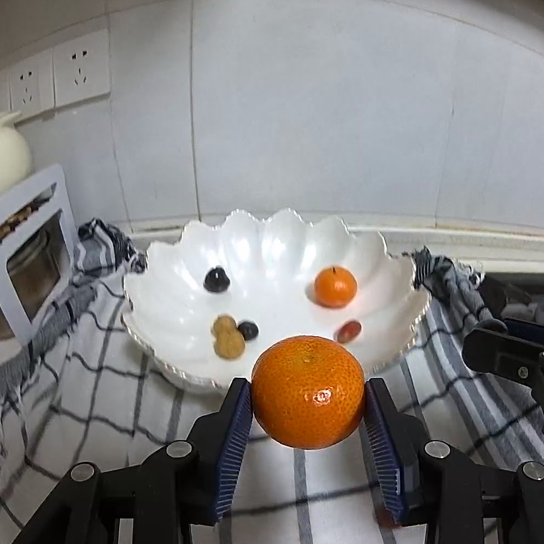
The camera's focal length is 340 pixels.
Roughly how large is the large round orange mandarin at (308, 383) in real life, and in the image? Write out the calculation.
Real size ≈ 4.2 cm
Endpoints: (308, 335), (308, 450)
Apparent size = 450 - 335 = 115 px
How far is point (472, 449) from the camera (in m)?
0.228
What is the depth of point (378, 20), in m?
0.292
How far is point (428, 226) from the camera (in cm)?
47.7
